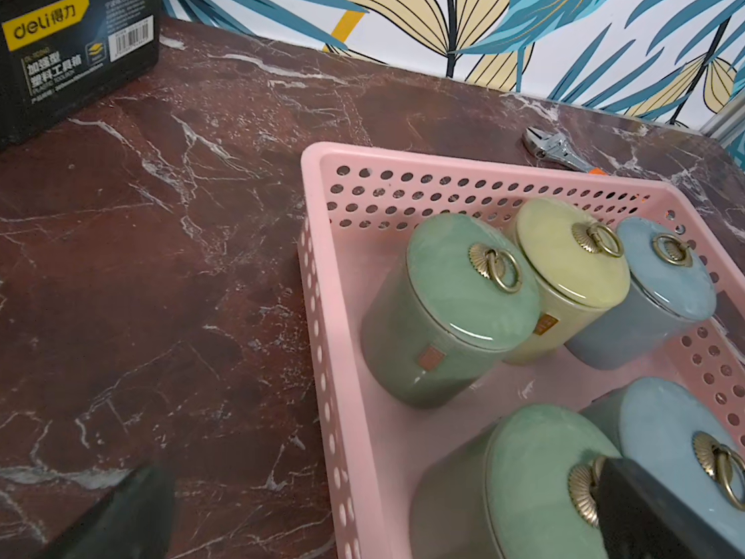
- the green-lidded canister at 508,550 camera range: 16.8cm.
- jaw alignment to the green-lidded canister at 508,550: Right by 4.6cm, down by 9.0cm.
- the green canister at 454,308 along-axis offset from the fingertips: 11.7cm.
- the green canister at 454,308 lateral position vs fingertips: Right by 3.4cm.
